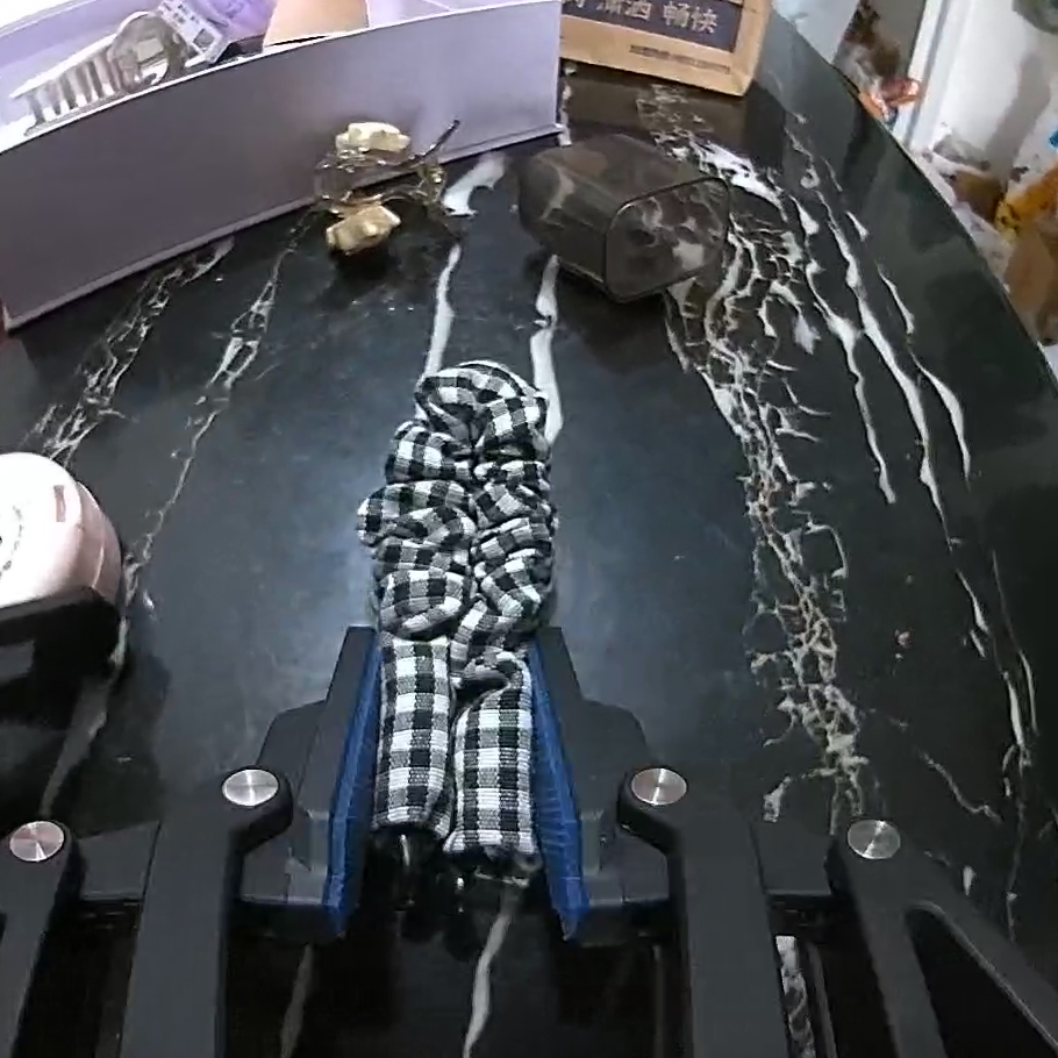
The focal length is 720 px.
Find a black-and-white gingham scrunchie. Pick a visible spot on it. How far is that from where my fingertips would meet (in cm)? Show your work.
Where the fingertips would meet: pixel (460, 657), depth ≈ 12.9 cm
Black-and-white gingham scrunchie: pixel (458, 524), depth ≈ 12.4 cm
Ahead = object depth - fingertip depth = 12.4 - 12.9 = -0.5 cm
Right of the fingertips ≈ 0.0 cm
Down from the fingertips ≈ -2.5 cm
Straight-line distance = √(ahead² + right² + down²) = √((-0.5)² + 0.0² + (-2.5)²) = 2.5 cm
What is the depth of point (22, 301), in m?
0.20
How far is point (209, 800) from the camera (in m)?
0.07
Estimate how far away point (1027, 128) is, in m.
1.35
